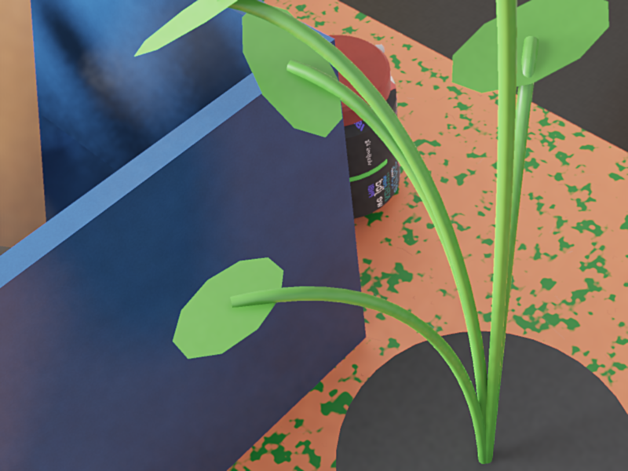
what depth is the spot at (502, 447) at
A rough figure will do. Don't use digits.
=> three hundred sixty-seven millimetres
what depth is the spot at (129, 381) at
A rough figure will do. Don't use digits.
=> three hundred eighty-five millimetres
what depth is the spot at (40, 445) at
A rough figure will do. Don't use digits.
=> three hundred sixty-three millimetres
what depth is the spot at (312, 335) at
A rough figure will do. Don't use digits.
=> four hundred eighty-seven millimetres
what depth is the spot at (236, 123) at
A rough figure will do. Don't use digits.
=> three hundred fifty-two millimetres
